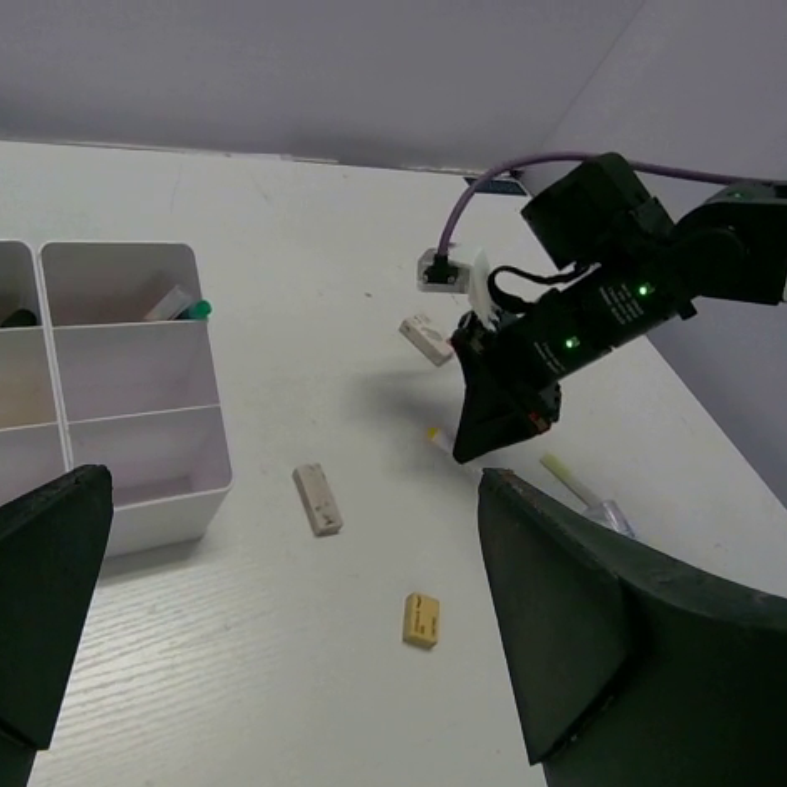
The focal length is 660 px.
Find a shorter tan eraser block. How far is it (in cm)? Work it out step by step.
Location: (421, 609)
Edge pixels: (419, 646), (423, 595)
Size in the image = sqrt((423 - 419)^2 + (646 - 595)^2) = 51 px
Physical size ≈ 3.5 cm
Distance from the camera = focal length * physical size / size in the image = 660 * 3.5 / 51 = 45.3 cm
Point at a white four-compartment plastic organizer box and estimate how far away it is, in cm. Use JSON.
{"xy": [10, 366], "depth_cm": 37.5}
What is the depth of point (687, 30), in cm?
79.1
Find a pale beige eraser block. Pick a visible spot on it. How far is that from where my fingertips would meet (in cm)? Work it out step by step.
Where the fingertips would meet: at (291, 481), depth ≈ 14.9 cm
Pale beige eraser block: at (318, 500), depth ≈ 49.2 cm
Forward = object depth - fingertip depth = 49.2 - 14.9 = 34.3 cm
Right of the fingertips ≈ 0.8 cm
Down from the fingertips ≈ 5.3 cm
Total distance = sqrt(forward^2 + right^2 + down^2) = sqrt(34.3^2 + 0.8^2 + 5.3^2) = 34.7 cm
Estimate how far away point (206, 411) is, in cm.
40.4
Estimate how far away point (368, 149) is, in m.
0.861
